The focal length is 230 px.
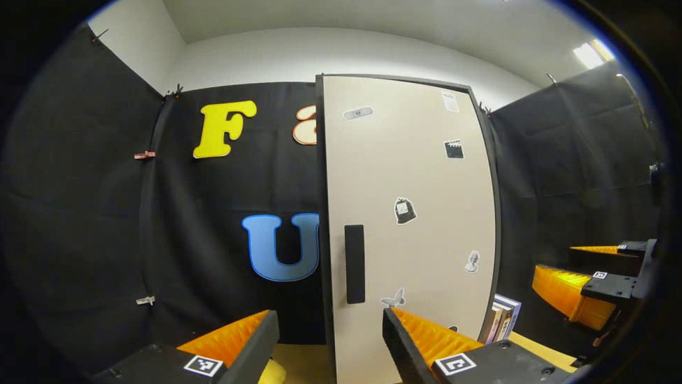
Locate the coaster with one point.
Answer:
(269, 375)

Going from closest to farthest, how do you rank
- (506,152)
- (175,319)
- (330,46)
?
(175,319) < (506,152) < (330,46)

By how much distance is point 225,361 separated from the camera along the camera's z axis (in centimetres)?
6.5

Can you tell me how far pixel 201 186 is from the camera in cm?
81.3

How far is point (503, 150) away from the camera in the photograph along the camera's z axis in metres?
0.96

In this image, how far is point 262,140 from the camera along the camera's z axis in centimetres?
90.2

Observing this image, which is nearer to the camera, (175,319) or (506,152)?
(175,319)

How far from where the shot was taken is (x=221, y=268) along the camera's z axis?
756 millimetres

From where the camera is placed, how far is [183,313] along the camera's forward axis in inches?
26.15

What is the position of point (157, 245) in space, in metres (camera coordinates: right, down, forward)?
(-0.774, 0.245, 0.692)

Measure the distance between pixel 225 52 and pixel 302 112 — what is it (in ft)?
2.53

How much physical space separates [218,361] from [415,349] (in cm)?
9.3

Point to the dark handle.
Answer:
[355, 264]

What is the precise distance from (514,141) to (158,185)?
178.9 cm

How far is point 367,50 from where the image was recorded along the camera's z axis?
3.715 ft

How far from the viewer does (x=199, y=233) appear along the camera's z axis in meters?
0.77

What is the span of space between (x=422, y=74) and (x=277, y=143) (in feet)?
3.23

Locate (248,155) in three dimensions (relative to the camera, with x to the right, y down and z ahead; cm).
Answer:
(-38.6, -17.7, 87.6)

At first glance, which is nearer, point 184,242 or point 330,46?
point 184,242
